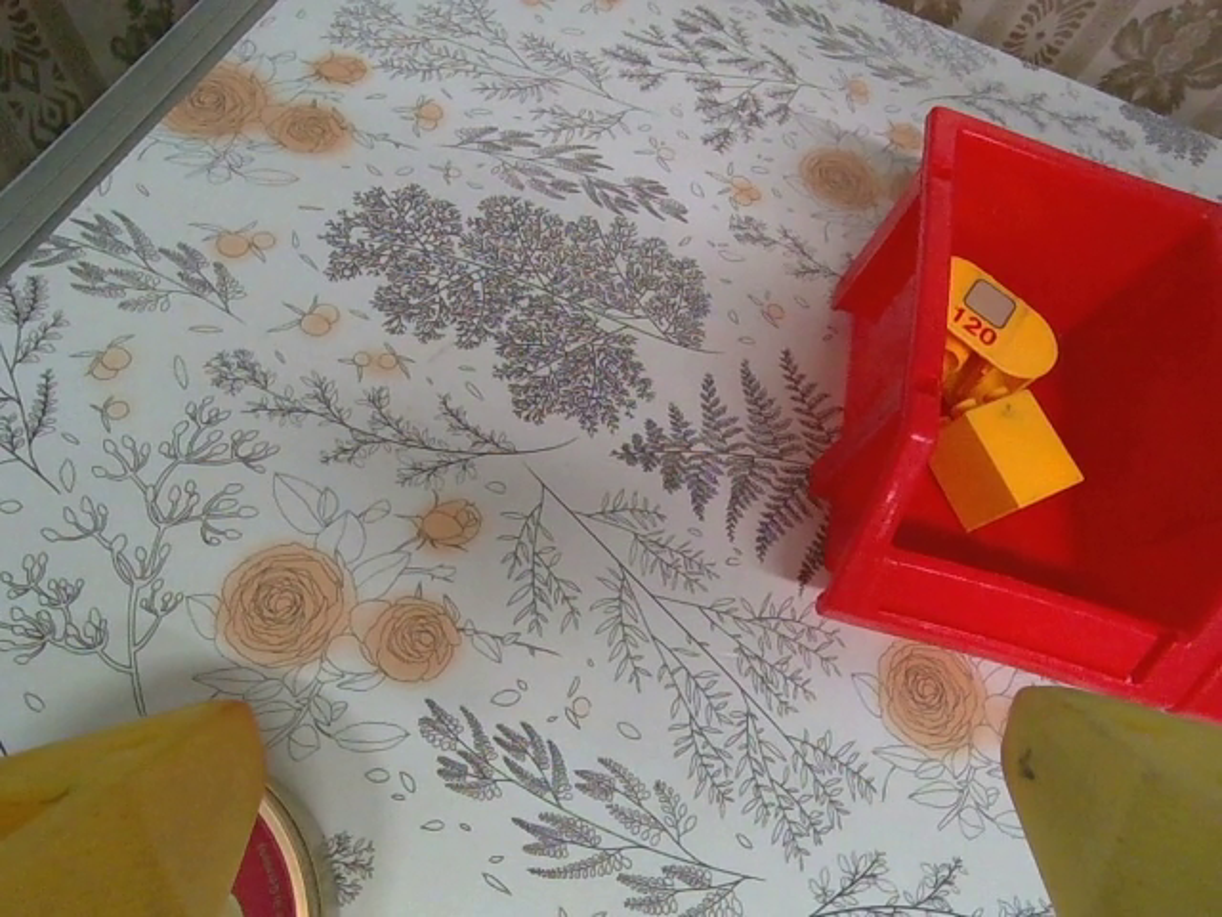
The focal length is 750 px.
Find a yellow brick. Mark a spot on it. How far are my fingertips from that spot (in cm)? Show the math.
Where the fingertips would meet: at (631, 732), depth ≈ 9.4 cm
Yellow brick: at (999, 459), depth ≈ 26.1 cm
Ahead = object depth - fingertip depth = 26.1 - 9.4 = 16.7 cm
Right of the fingertips ≈ 13.3 cm
Down from the fingertips ≈ -3.4 cm
Distance = √(ahead² + right² + down²) = √(16.7² + 13.3² + (-3.4)²) = 21.6 cm
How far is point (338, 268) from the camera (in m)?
0.29
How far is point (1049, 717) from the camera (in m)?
0.08
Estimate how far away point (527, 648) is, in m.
0.24
